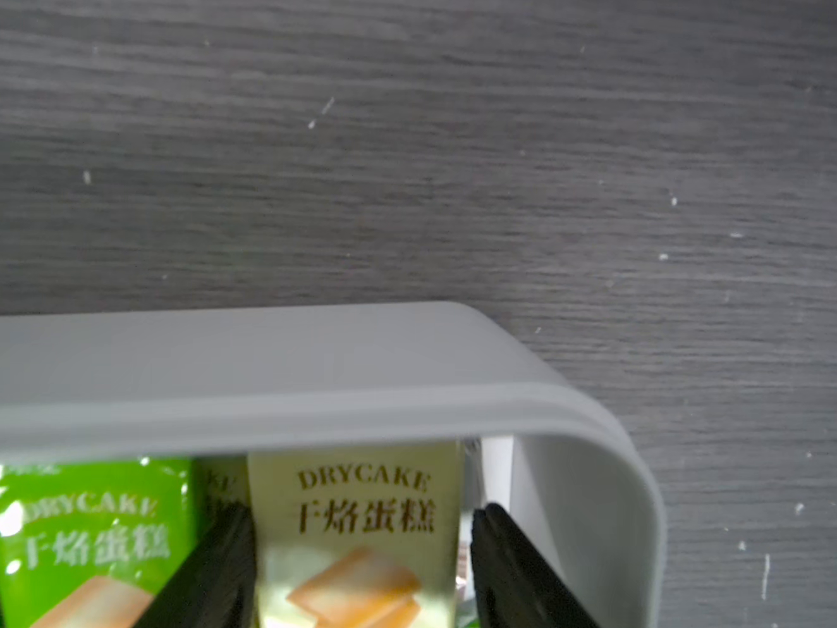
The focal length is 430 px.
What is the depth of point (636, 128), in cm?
11.0
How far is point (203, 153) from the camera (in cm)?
10.4
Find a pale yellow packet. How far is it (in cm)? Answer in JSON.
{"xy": [354, 510], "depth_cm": 8.2}
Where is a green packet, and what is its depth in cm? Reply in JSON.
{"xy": [93, 532], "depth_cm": 8.3}
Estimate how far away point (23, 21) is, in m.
0.096
